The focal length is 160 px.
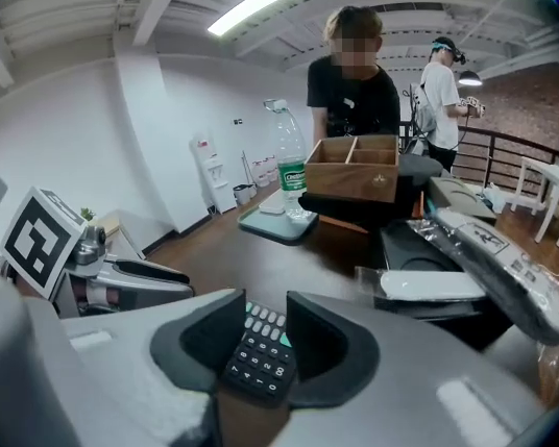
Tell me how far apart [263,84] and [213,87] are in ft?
4.29

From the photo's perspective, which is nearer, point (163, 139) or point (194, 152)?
point (163, 139)

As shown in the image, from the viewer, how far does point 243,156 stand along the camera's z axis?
2.86 m

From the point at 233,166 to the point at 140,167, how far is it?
1.58 metres

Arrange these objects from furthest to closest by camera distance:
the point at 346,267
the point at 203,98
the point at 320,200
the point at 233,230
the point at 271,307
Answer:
the point at 203,98, the point at 233,230, the point at 320,200, the point at 346,267, the point at 271,307

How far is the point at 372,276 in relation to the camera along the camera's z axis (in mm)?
184

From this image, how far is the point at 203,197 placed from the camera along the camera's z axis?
2.35 m

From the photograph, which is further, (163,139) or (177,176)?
(177,176)

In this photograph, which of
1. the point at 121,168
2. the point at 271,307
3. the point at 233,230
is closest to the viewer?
the point at 271,307

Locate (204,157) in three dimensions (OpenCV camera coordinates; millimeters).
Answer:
(-1080, -959, 2028)

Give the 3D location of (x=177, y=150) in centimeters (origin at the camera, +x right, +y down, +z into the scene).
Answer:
(-131.1, -94.5, 167.5)

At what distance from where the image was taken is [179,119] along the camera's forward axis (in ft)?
5.74

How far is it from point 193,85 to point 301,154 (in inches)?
107.05

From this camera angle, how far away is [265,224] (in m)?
0.50

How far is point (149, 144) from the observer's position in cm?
135.5

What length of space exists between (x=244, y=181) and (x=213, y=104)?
1.54 meters

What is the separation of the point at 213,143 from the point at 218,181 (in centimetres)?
59.6

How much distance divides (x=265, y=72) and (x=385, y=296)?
4.28m

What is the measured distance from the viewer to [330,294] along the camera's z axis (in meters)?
0.27

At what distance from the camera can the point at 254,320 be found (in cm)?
24.0

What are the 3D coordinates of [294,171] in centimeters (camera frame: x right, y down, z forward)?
(4.0, -13.3, 39.1)

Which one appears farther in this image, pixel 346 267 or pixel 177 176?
pixel 177 176

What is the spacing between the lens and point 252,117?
9.107 ft
